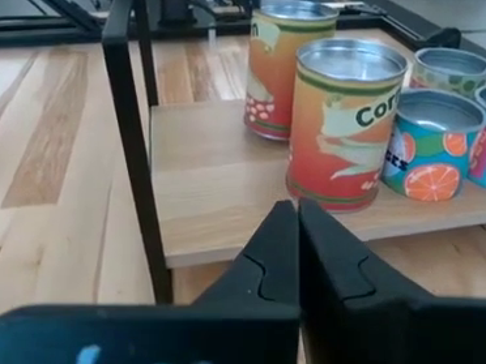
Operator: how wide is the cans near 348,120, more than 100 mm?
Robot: no
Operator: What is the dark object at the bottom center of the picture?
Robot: a black gripper
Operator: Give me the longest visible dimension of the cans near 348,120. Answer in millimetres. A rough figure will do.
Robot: 116 mm
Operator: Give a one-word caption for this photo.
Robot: Groceries
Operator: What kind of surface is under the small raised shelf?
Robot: a light wooden surface
